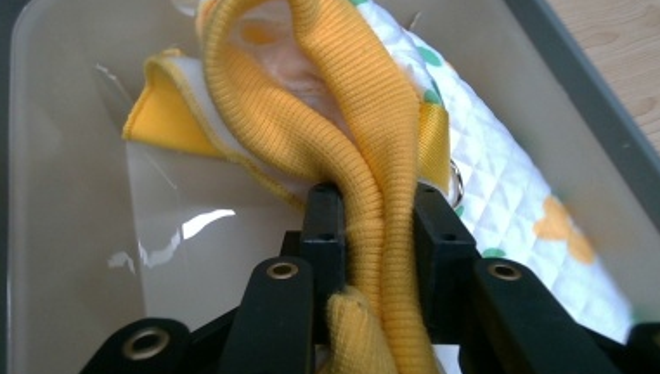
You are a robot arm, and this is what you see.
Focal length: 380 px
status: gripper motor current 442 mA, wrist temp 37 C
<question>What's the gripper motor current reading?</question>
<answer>442 mA</answer>
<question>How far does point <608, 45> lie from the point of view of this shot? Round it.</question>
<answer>I'd say 0.27 m.</answer>
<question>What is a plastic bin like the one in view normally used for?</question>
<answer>It's normally used for storing or carrying things.</answer>
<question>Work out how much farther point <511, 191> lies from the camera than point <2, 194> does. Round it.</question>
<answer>I'd say 0.04 m.</answer>
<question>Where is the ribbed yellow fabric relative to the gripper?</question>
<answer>Between its two fingers</answer>
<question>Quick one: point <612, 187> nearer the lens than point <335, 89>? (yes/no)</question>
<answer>no</answer>
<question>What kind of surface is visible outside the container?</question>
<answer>It's a light wood-look surface.</answer>
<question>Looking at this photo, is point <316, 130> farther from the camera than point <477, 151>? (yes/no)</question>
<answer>no</answer>
